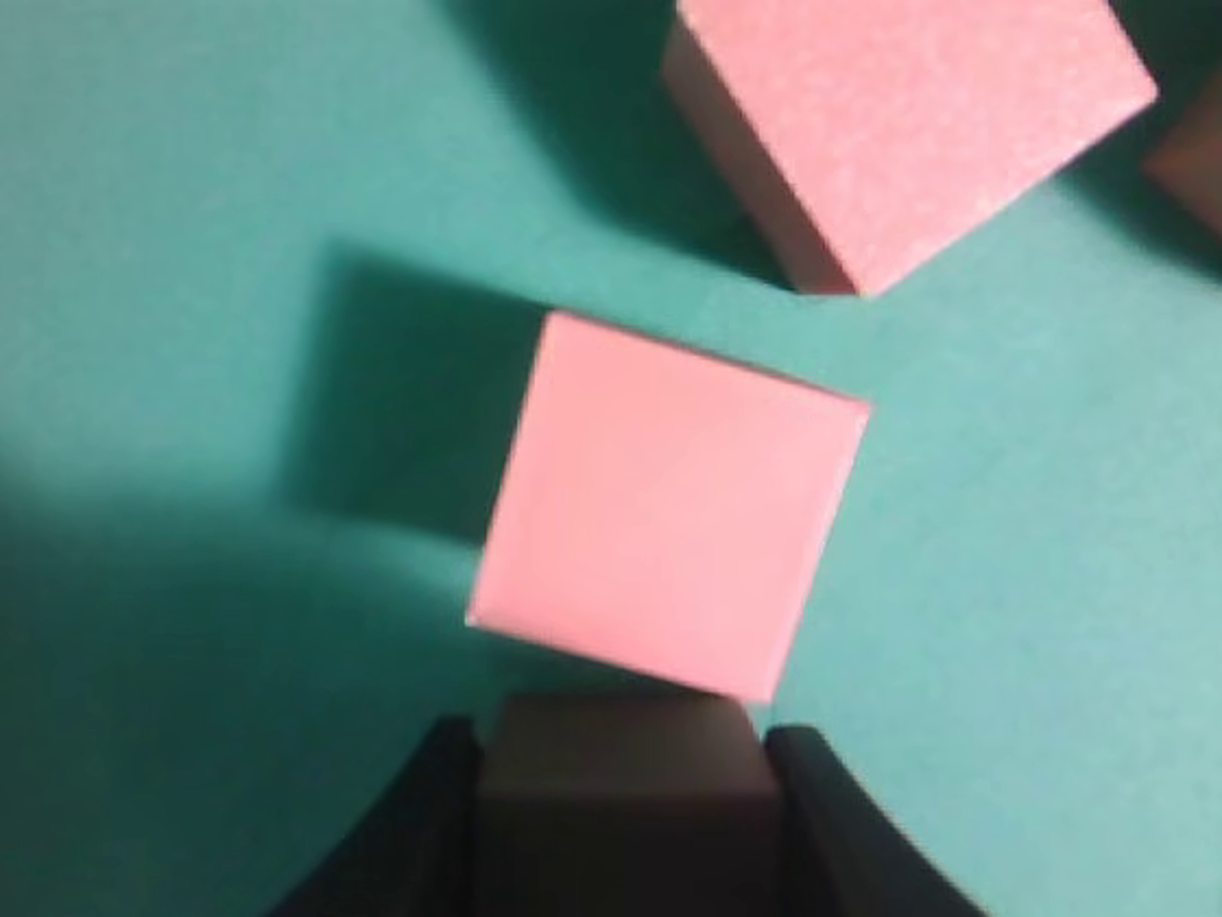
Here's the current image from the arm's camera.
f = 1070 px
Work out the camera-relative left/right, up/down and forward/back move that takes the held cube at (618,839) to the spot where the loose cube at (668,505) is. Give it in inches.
0.2 in to the right, then 1.2 in up, then 0.0 in forward.
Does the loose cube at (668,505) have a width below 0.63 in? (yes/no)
No.
